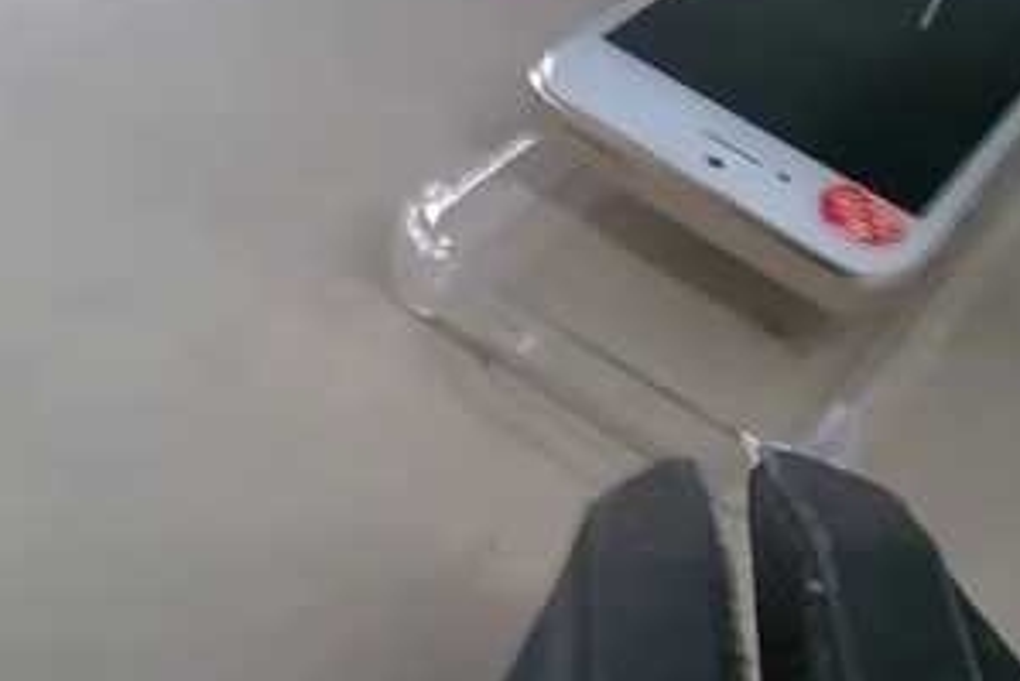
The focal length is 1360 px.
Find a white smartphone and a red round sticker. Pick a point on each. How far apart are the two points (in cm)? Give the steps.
White smartphone: pixel (830, 90), depth ≈ 17.7 cm
Red round sticker: pixel (853, 210), depth ≈ 16.2 cm
Difference in the image plane ≈ 1.8 cm
Depth difference = 17.7 - 16.2 = 1.5 cm
Straight-line distance = sqrt(difference in the image plane^2 + depth difference^2) = sqrt(1.8^2 + 1.5^2) = 2.3 cm
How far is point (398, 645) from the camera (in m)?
0.113
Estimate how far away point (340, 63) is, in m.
0.161
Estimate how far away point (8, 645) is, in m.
0.104
